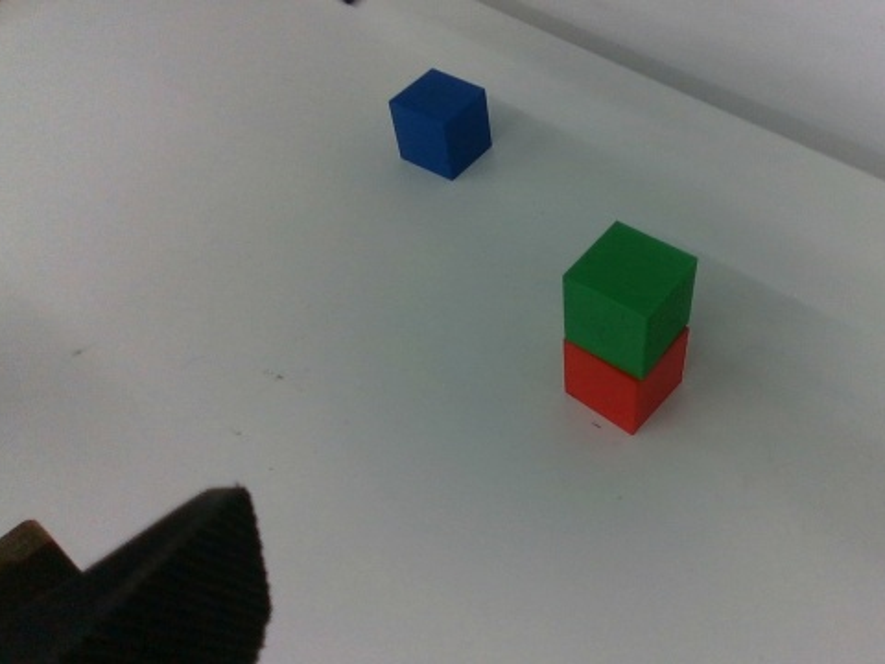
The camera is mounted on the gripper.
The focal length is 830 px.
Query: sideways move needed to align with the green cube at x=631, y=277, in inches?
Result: right 1.1
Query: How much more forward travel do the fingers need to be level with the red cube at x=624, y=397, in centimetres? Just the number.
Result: 30.2
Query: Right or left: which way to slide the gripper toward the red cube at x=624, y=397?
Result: right
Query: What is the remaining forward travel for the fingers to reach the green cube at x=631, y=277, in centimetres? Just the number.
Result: 28.3
